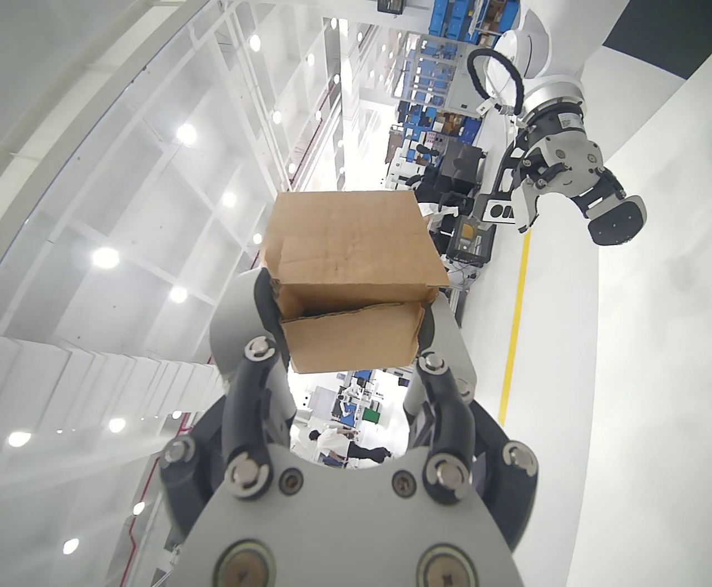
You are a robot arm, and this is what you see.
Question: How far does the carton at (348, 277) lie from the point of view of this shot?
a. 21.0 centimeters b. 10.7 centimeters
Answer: b. 10.7 centimeters

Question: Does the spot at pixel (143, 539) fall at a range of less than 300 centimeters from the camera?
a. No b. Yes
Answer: a. No

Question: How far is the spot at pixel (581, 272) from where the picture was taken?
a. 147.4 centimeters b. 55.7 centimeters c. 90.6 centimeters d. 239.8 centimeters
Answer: a. 147.4 centimeters

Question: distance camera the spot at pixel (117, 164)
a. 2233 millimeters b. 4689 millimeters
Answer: b. 4689 millimeters

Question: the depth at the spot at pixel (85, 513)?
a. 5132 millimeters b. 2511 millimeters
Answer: a. 5132 millimeters

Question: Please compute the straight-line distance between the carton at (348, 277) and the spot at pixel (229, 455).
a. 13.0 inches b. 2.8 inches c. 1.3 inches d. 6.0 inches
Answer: b. 2.8 inches

